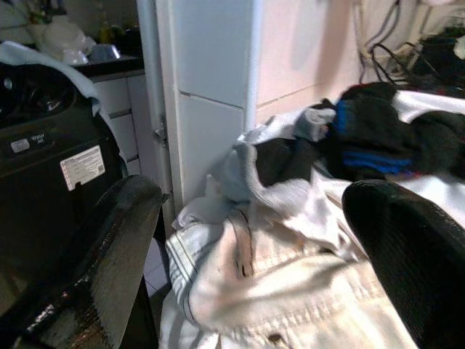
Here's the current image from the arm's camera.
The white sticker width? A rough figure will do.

6 centimetres

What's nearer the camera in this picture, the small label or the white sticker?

the small label

